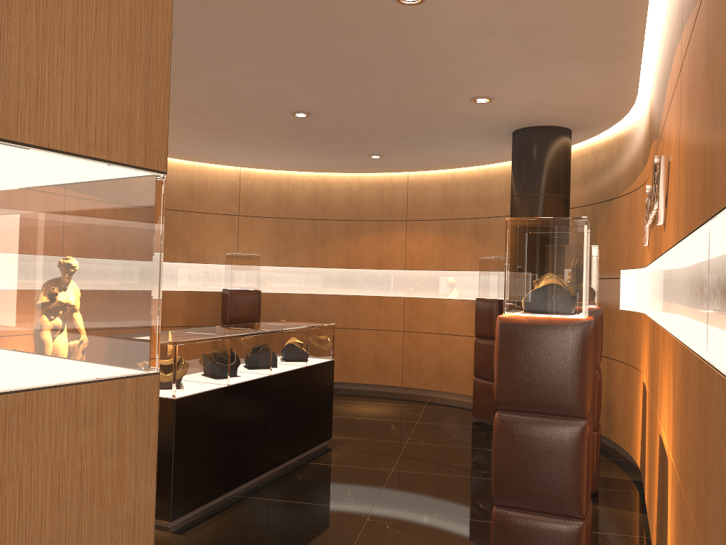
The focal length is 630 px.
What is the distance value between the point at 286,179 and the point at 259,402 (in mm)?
5252

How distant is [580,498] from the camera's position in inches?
120

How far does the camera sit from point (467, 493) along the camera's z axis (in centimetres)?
498

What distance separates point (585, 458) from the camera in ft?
9.98

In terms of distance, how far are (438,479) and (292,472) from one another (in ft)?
4.08

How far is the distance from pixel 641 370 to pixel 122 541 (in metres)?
5.19

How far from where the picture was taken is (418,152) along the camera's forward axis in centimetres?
798

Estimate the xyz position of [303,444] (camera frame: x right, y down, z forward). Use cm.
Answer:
(-55, 159, 580)

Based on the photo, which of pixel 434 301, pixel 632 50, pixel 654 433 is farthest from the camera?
pixel 434 301

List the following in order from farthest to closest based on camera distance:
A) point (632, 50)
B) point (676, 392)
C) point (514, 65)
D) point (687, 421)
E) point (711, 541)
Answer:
point (514, 65) → point (632, 50) → point (676, 392) → point (687, 421) → point (711, 541)

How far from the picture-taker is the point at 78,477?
3.68 ft

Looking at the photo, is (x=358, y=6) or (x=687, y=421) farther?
(x=358, y=6)

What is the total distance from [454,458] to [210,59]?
13.6 ft

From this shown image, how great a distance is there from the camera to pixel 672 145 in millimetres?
3026

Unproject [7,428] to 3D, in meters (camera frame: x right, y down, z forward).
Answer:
(-0.57, 0.25, 1.01)

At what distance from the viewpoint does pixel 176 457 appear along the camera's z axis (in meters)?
4.12

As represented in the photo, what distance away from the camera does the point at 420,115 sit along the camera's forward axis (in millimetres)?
6203

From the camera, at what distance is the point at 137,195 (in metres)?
1.22

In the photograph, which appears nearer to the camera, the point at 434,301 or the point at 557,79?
the point at 557,79

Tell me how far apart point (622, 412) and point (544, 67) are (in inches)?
136

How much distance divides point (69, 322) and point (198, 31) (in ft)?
12.0

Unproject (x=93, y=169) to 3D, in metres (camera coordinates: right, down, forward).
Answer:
(-0.49, -0.19, 1.14)

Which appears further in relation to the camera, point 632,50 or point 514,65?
point 514,65
